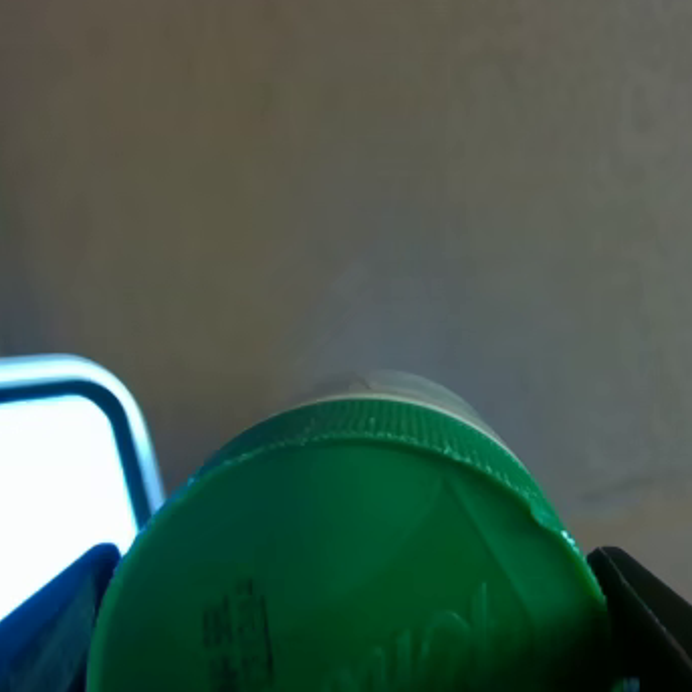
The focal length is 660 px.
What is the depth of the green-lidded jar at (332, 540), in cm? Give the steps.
Physical size ≈ 4.8 cm
Opposite edges: (136, 542), (570, 538)
Size in pixels = √((570 - 136)² + (542 - 538)²) = 434 px
Distance = focal length · physical size / size in pixels = 660 · 4.8 / 434 = 7.3 cm
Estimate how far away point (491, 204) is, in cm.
22.9
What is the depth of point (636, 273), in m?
0.212
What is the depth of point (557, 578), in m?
0.073
